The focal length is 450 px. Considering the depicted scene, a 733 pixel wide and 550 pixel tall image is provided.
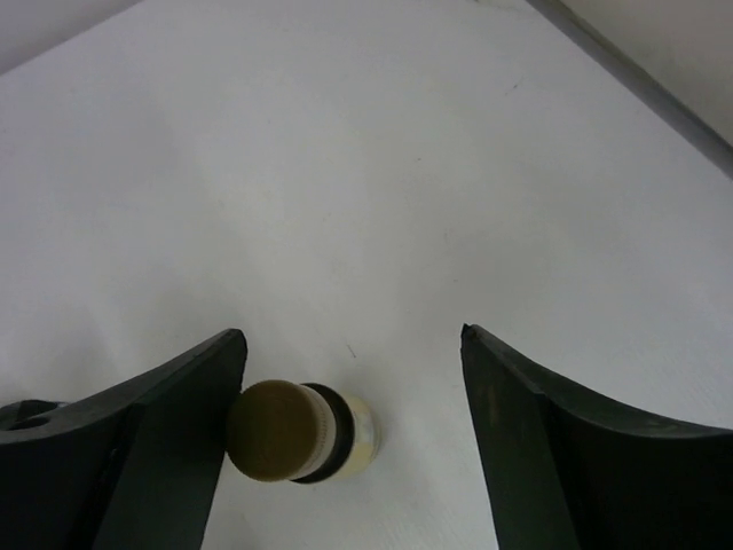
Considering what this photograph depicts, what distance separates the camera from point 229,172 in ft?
1.128

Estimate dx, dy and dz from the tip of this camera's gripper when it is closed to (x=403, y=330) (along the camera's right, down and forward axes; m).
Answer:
(0.027, 0.014, 0.137)

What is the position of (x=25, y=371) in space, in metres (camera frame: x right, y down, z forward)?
(-0.234, 0.064, 0.305)

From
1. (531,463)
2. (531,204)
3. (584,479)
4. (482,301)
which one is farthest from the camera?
(531,204)

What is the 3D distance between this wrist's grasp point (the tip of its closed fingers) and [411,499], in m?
0.150

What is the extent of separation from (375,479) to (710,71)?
0.342 m

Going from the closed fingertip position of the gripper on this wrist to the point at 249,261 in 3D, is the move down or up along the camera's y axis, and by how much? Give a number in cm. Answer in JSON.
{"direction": "up", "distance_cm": 3.1}

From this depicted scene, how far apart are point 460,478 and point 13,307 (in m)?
0.330

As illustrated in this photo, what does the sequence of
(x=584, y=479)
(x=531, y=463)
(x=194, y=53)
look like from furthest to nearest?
1. (x=194, y=53)
2. (x=531, y=463)
3. (x=584, y=479)

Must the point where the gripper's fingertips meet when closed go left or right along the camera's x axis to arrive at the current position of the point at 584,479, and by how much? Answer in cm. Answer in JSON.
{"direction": "right", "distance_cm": 3.6}

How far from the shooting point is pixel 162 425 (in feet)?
0.299

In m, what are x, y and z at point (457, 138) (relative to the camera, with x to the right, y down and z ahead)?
(0.065, -0.103, 0.333)

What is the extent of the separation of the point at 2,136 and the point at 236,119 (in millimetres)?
209

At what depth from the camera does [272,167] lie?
0.341 meters

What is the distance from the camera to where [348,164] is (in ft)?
1.098

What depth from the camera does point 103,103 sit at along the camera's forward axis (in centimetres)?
38.4

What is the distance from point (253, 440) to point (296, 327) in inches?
6.66

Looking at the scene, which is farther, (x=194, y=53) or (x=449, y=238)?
(x=194, y=53)

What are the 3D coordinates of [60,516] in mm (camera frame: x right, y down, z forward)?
(-44, 34, 63)

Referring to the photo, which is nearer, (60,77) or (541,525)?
(541,525)

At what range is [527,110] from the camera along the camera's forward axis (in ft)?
1.100

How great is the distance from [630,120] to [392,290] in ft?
0.700

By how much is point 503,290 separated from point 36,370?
0.317 metres

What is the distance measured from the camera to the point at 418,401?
0.270 metres

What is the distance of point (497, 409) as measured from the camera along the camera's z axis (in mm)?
108

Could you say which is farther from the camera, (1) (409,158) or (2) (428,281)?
(1) (409,158)

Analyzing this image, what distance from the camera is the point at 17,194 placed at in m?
0.359
